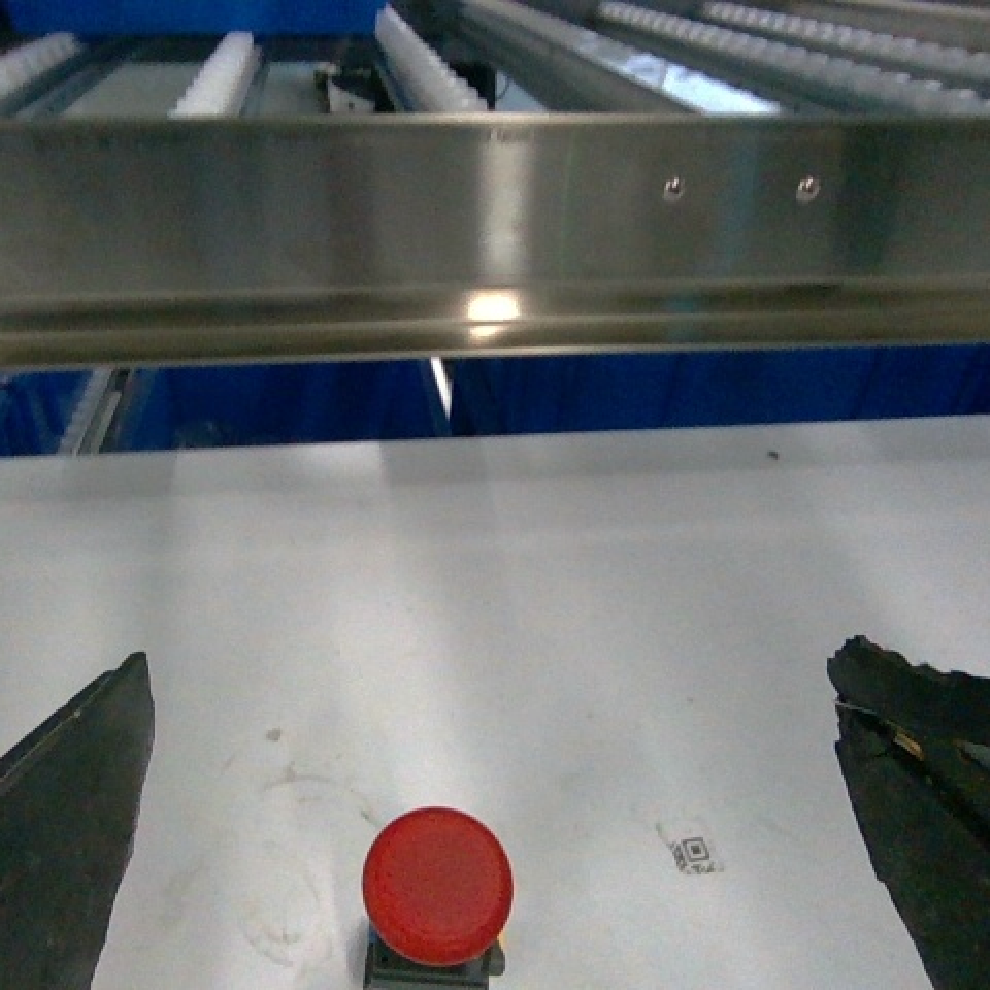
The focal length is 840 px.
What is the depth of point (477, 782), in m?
0.305
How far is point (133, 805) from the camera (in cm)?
9.5
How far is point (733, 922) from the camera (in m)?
0.272
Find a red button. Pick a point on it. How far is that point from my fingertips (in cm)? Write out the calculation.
Where the fingertips would meet: pixel (485, 704), depth ≈ 10.0 cm
Red button: pixel (438, 887), depth ≈ 20.4 cm
Forward = object depth − fingertip depth = 20.4 − 10.0 = 10.4 cm
Right of the fingertips ≈ -0.2 cm
Down from the fingertips ≈ 6.9 cm
Straight-line distance = √(forward² + right² + down²) = √(10.4² + (-0.2)² + 6.9²) = 12.5 cm
